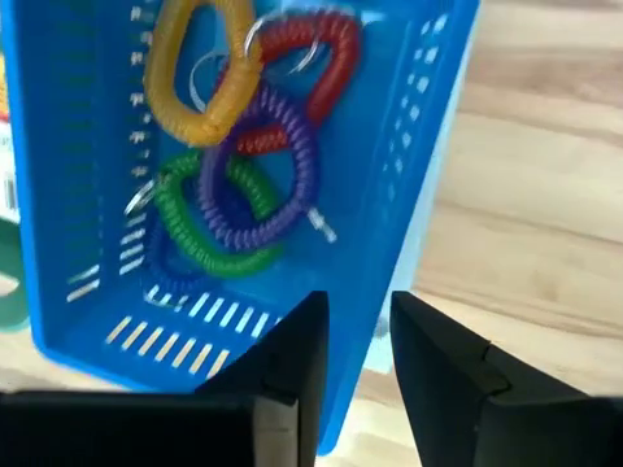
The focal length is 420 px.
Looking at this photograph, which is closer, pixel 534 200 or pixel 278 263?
pixel 278 263

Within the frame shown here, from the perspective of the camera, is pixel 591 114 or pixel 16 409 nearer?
pixel 16 409

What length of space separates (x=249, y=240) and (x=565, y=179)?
208 millimetres

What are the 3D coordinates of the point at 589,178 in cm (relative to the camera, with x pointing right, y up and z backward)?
(17.4, 3.4, -25.8)

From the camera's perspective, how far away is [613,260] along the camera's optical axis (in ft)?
0.89

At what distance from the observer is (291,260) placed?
19.4 cm

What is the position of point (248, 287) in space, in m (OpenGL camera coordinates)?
(-0.029, -0.025, -0.197)

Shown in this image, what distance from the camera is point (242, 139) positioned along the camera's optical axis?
171mm

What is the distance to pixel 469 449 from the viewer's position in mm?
62

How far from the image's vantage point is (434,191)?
0.29m

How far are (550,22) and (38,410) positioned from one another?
0.29m

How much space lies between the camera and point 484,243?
11.52 inches

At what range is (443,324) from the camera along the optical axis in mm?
83

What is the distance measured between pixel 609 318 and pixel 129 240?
0.31 m

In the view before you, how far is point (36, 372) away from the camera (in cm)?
50.9

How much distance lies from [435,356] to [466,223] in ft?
0.78

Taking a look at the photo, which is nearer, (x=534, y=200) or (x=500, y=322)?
(x=534, y=200)
